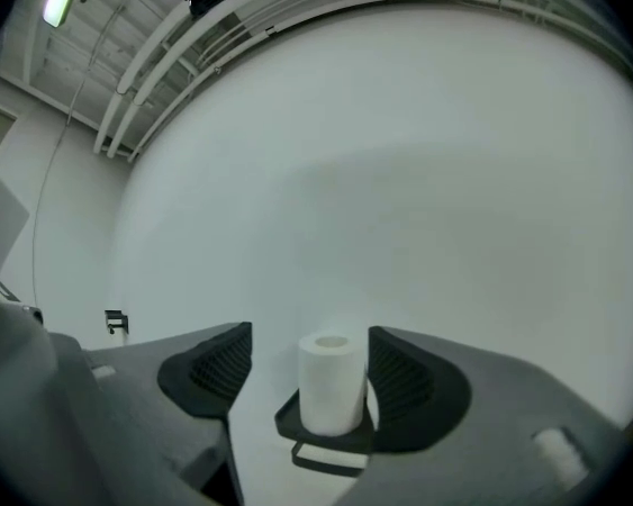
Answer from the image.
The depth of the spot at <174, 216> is 434 millimetres.
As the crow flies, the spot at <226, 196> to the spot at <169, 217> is 308 millimetres.
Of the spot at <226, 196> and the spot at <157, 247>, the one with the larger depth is the spot at <157, 247>.
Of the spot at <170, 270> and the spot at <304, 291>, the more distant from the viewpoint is the spot at <170, 270>.
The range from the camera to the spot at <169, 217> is 450 millimetres.
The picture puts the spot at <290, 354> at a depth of 244 millimetres.
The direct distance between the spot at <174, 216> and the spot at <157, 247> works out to 143 millimetres.
